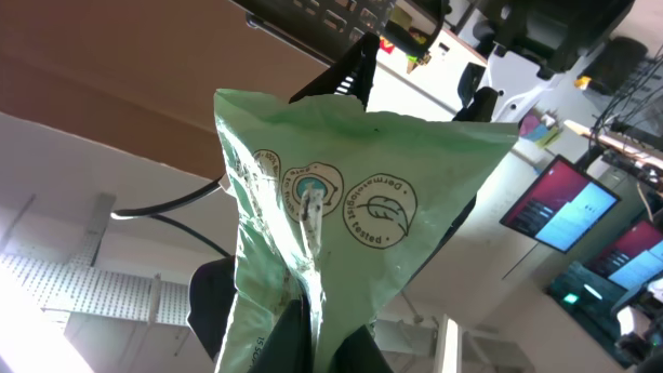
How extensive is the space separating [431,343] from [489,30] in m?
2.923

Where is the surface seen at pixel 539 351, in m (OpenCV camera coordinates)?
(2.279, 1.818, 3.877)

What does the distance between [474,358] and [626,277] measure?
2239 mm

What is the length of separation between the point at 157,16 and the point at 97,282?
2118 mm

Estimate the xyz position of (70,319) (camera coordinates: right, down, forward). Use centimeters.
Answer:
(-148.1, 75.5, 193.3)

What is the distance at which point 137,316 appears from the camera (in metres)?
2.151

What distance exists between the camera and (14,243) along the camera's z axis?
2.129m

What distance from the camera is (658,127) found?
228.5 centimetres

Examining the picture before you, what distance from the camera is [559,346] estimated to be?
12.270 feet

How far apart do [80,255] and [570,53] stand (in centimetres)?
276.9

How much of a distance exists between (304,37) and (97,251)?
2.655 m

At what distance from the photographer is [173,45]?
2.371 feet

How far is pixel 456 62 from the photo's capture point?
111.79 inches

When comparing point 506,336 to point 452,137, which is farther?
point 506,336

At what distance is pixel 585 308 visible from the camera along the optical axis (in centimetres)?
365.4

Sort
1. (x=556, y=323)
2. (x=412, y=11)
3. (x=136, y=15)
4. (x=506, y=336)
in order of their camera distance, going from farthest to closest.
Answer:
(x=506, y=336) → (x=556, y=323) → (x=412, y=11) → (x=136, y=15)

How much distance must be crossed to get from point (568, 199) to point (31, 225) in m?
3.160

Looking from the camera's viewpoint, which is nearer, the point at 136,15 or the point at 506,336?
the point at 136,15

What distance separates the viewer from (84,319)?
196.9 centimetres

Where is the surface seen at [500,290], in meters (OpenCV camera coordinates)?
(1.818, 1.120, 3.813)

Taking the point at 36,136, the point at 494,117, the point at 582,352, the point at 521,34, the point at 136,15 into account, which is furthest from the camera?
the point at 582,352

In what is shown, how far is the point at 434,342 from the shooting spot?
362.1 cm

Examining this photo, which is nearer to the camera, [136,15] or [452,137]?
[452,137]
